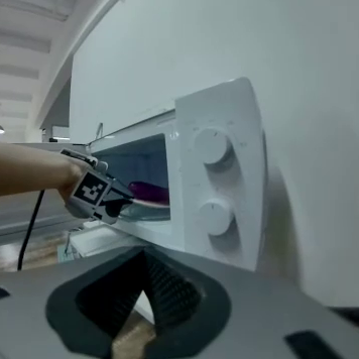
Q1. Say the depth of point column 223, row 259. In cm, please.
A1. Around 16.9 centimeters

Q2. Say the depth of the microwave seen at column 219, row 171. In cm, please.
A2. Around 16.1 centimeters

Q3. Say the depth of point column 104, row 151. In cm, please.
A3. Around 36.7 centimeters

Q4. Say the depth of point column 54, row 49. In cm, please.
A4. Around 160.1 centimeters

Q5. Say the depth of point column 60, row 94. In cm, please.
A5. Around 192.6 centimeters

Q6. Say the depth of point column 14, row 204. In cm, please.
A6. Around 22.3 centimeters

